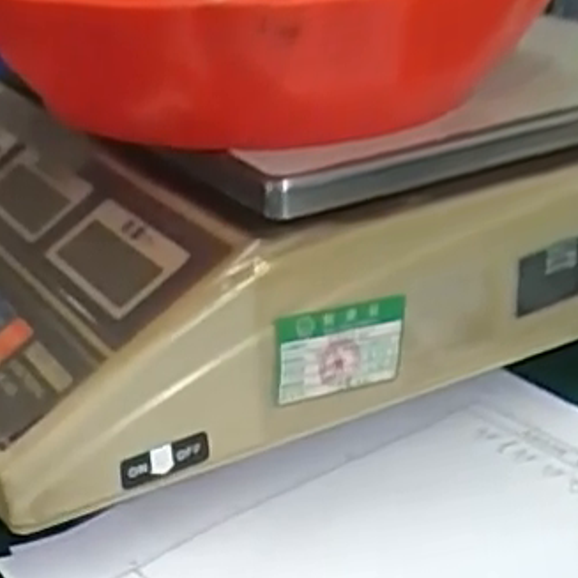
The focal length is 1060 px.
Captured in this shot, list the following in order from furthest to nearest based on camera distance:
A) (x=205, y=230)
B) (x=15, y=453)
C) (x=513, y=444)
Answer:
1. (x=513, y=444)
2. (x=205, y=230)
3. (x=15, y=453)

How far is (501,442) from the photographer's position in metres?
0.39

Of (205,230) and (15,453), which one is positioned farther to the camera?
(205,230)

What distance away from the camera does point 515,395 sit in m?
0.40

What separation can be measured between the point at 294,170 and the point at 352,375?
0.234 feet

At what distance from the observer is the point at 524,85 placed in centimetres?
38.7

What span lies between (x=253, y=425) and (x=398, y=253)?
7.2cm

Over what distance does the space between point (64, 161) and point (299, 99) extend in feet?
0.34

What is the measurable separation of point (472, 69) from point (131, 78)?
0.11m

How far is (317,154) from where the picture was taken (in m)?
0.32

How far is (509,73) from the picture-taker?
1.268 feet

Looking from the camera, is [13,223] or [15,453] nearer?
[15,453]

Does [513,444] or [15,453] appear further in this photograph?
[513,444]

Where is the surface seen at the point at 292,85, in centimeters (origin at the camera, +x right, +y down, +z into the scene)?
(0.1, -6.0, 32.4)

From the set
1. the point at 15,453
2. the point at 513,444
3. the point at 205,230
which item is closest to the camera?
the point at 15,453

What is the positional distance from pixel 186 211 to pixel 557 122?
12.4 cm

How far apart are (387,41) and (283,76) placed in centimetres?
3.1

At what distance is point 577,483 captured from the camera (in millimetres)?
365

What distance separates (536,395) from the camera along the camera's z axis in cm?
40.2

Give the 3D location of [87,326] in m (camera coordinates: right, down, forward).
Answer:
(-0.063, 0.011, 0.327)

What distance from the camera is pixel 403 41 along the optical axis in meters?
0.32

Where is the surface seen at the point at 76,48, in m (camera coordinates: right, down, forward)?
(-0.064, -0.072, 0.322)

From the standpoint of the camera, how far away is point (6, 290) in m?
0.36
